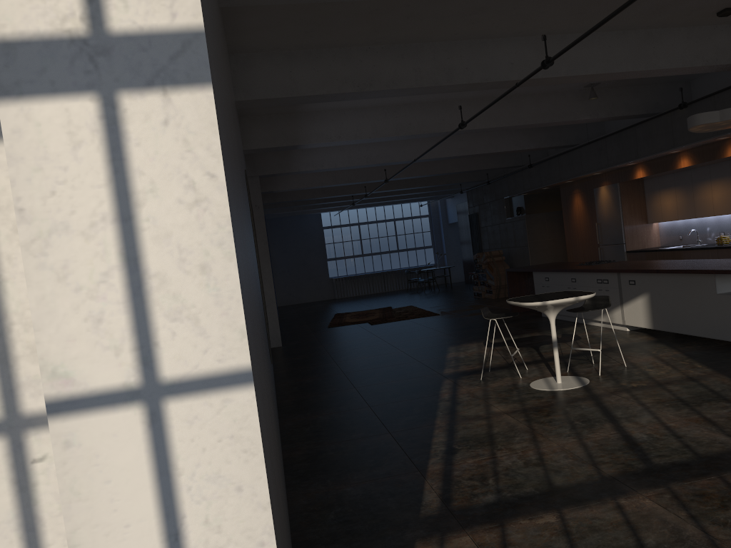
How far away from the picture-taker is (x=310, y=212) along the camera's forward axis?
79.5 ft

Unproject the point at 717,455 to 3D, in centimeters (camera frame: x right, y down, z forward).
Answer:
(218, 113, 424)

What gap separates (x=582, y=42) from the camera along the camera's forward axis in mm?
7659

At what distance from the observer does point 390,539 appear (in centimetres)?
361

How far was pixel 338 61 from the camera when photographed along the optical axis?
7.08 m

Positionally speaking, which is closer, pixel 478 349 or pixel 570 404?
pixel 570 404

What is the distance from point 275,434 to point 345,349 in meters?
7.94

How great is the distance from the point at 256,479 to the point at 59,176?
2.40 feet

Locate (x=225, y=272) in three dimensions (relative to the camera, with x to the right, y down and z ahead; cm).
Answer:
(-35, -3, 131)

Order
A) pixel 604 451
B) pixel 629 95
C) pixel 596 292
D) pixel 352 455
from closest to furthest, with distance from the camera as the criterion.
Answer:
pixel 604 451
pixel 352 455
pixel 596 292
pixel 629 95

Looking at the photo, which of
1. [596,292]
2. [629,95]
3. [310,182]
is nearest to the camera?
[596,292]

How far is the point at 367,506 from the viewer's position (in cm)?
413

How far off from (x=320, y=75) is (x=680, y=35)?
4.58 m

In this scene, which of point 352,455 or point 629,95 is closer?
point 352,455

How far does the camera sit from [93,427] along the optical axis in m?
1.27

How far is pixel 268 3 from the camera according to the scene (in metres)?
4.44

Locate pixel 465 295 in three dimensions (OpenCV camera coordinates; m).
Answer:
(2.24, 0.25, 19.51)

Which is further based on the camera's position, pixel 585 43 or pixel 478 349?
pixel 478 349

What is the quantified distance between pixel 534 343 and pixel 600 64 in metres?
3.99

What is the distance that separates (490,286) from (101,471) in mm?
16479

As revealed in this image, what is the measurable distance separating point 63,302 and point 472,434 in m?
4.52

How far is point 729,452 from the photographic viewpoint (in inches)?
168

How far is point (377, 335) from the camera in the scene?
12750mm
